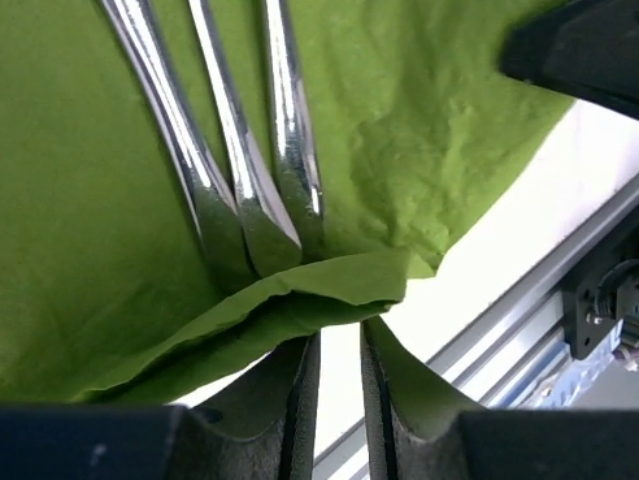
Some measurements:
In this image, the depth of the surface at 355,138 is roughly 6.4 inches.
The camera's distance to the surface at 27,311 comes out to 4.8 inches.
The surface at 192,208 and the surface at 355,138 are 2.2 inches apart.
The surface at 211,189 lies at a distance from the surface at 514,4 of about 3.9 inches.
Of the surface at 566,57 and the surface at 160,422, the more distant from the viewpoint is the surface at 566,57.
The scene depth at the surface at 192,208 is 5.4 inches.
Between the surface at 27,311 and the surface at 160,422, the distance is 4.2 inches.
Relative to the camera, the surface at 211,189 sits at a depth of 5.5 inches.
